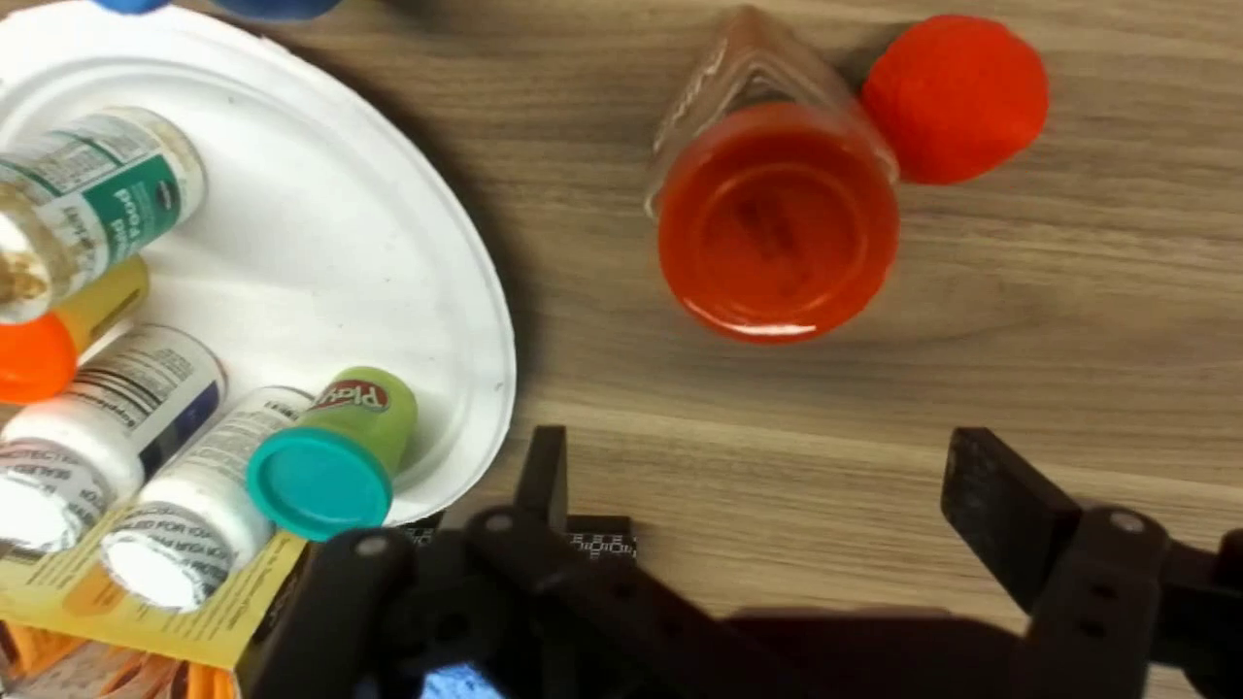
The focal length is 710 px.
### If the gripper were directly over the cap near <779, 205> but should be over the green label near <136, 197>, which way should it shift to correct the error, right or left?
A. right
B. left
B.

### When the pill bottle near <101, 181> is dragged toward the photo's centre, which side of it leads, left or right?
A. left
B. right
B.

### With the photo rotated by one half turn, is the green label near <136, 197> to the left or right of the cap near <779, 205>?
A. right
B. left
A.

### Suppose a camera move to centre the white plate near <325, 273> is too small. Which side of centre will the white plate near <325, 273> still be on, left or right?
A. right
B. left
B.

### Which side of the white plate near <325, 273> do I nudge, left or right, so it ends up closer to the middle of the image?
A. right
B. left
B.

